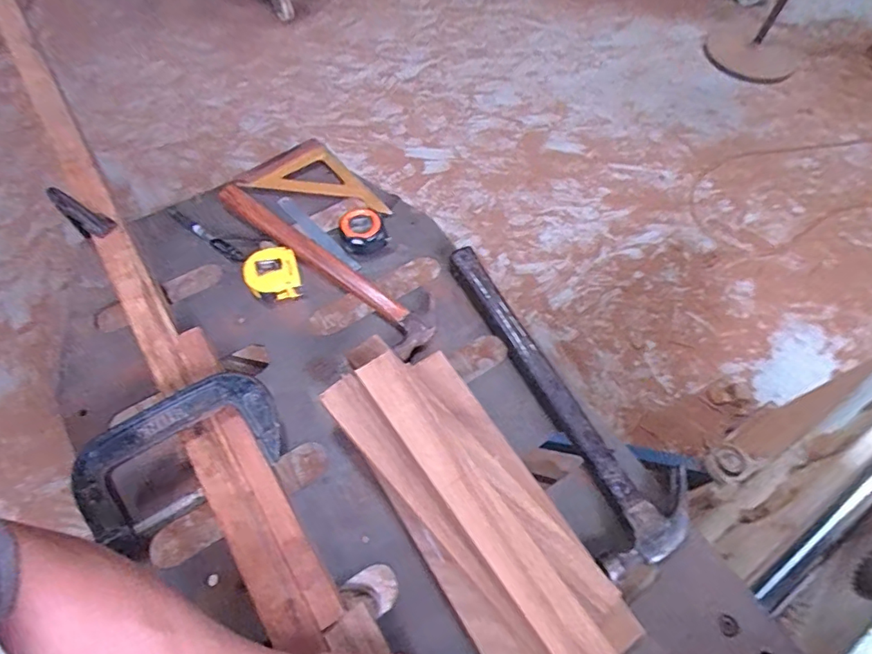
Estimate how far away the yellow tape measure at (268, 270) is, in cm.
64.8
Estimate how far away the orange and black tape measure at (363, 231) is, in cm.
68.1
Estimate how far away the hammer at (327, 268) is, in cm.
66.9
